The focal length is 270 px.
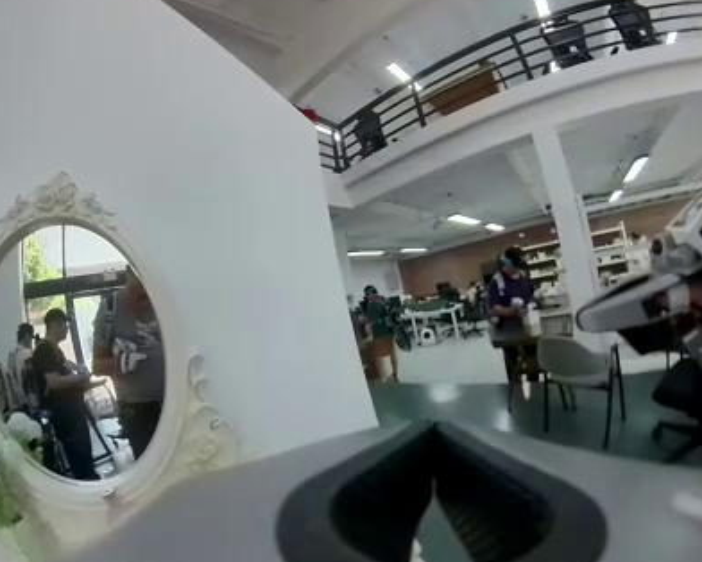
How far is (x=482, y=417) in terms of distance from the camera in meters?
1.97

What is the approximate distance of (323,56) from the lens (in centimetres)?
361.7

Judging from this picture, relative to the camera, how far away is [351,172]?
10.644ft

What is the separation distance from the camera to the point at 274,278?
36.62 inches

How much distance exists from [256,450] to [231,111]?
1.10m

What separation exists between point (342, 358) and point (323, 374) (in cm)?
12.2

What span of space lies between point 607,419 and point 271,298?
6.370 ft

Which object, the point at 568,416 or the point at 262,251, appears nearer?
the point at 262,251

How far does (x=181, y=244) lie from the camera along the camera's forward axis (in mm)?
718

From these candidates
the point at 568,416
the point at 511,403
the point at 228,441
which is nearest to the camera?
the point at 228,441

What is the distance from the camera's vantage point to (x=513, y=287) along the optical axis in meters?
2.35

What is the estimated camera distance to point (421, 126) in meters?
2.70

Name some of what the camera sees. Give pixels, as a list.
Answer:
- mirror (68, 339)

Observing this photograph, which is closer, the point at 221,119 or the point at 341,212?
the point at 221,119

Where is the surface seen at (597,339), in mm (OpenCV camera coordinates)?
(2013, 491, 1612)

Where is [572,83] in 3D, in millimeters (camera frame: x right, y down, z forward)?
(1781, -1798, 1527)

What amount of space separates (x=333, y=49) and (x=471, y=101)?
248.8cm

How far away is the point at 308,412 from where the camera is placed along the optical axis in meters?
0.90
